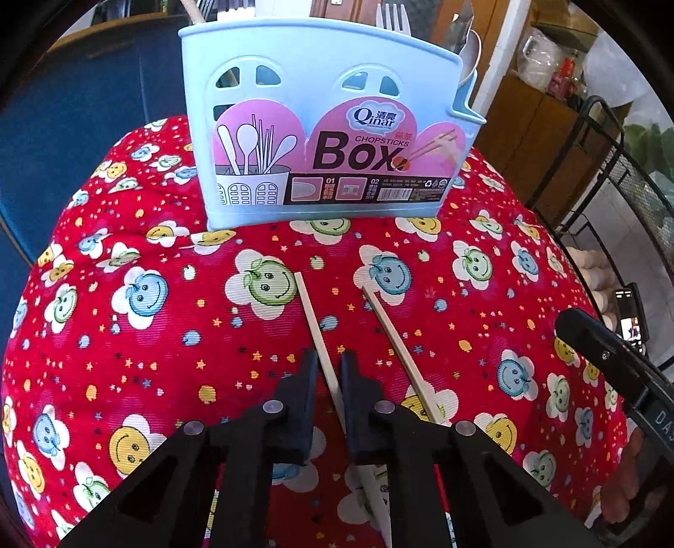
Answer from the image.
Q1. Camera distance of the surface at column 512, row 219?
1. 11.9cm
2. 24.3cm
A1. 2. 24.3cm

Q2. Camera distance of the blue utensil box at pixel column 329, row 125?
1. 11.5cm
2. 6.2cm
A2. 1. 11.5cm

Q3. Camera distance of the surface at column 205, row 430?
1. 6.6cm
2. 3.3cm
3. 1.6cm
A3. 1. 6.6cm

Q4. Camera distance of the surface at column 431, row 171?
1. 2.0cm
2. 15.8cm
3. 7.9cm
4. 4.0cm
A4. 2. 15.8cm

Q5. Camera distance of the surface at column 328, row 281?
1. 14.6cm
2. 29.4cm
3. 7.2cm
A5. 1. 14.6cm

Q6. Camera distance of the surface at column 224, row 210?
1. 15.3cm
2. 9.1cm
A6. 1. 15.3cm

